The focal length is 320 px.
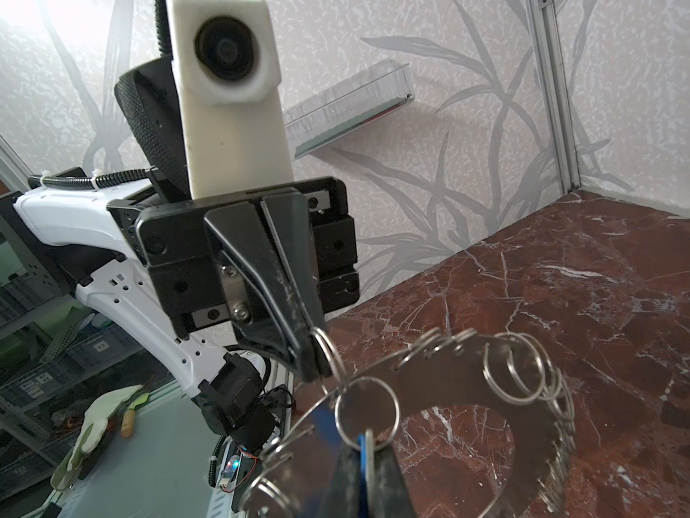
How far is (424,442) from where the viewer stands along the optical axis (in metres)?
0.397

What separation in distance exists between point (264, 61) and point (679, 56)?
63.3cm

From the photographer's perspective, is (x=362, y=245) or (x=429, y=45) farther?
(x=362, y=245)

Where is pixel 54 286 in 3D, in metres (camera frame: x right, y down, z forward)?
(-0.332, 0.030, 0.392)

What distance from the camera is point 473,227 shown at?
2.582 ft

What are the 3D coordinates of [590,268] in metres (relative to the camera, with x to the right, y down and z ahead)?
(0.390, 0.015, 0.493)

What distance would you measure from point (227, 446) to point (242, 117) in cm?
56.1

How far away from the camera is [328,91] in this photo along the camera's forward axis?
0.636 metres

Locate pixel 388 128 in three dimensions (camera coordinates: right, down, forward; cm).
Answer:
(9.5, -25.7, 69.3)

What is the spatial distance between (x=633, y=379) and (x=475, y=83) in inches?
22.79

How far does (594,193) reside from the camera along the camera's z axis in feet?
2.144

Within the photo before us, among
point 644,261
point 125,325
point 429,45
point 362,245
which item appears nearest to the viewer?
point 125,325

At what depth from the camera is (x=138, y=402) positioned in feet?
2.728

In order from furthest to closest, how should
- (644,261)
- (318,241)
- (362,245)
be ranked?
(362,245) > (644,261) > (318,241)

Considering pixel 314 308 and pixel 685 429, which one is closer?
pixel 314 308

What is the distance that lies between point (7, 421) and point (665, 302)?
10.342 feet

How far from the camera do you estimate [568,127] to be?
0.690 m

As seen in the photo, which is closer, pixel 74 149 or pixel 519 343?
pixel 519 343

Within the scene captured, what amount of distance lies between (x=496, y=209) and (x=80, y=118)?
0.878 metres

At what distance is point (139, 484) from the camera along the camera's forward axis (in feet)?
1.936

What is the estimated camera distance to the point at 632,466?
27.8 cm

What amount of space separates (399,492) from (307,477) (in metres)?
0.049

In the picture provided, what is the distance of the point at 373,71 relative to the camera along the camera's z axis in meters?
0.615
